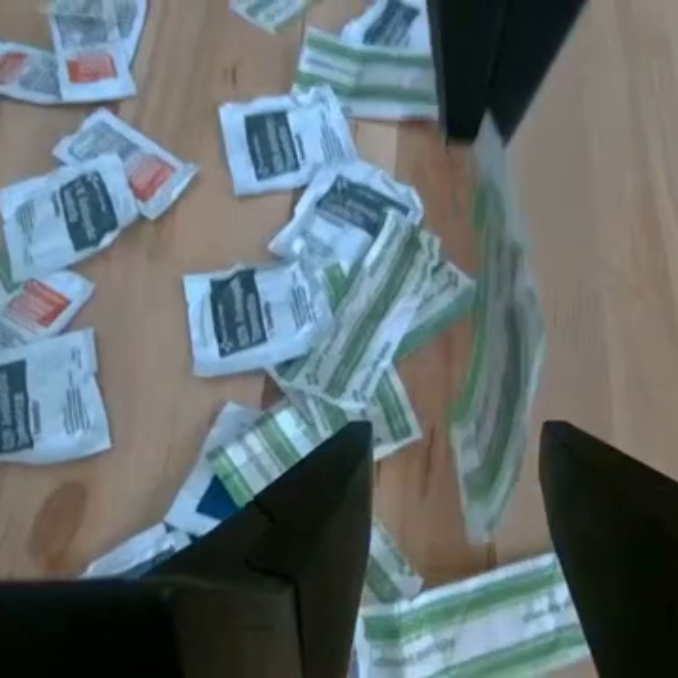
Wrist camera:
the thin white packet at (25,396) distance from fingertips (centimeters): 19
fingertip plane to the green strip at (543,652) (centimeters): 5
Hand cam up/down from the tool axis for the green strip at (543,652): down
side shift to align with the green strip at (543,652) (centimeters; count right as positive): 3
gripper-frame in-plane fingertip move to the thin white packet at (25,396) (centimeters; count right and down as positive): [-15, 4]
